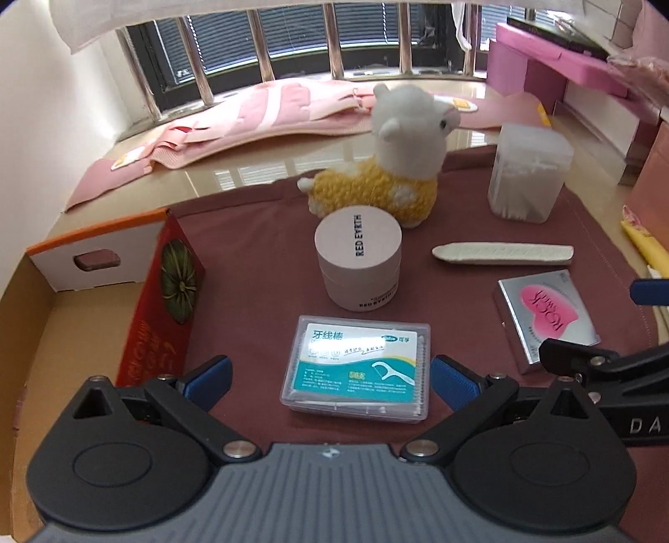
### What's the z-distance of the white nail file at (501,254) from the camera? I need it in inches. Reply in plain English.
From where the picture was taken, the white nail file at (501,254) is about 8.5 inches away.

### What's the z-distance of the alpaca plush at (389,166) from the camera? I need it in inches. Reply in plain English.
From where the picture was taken, the alpaca plush at (389,166) is about 8.3 inches away.

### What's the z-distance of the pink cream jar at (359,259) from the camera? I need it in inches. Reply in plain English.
From where the picture was taken, the pink cream jar at (359,259) is about 7.2 inches away.

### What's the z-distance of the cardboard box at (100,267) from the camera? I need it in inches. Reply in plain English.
From where the picture was taken, the cardboard box at (100,267) is about 9.6 inches away.

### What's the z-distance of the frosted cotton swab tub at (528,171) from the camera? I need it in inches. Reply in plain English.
From where the picture was taken, the frosted cotton swab tub at (528,171) is about 8.2 inches away.

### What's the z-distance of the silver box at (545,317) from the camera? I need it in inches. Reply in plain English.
From where the picture was taken, the silver box at (545,317) is about 6.9 inches away.

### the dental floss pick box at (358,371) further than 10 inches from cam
No

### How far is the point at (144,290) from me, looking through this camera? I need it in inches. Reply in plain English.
Relative to the camera, the point at (144,290) sits at a depth of 6.4 inches.

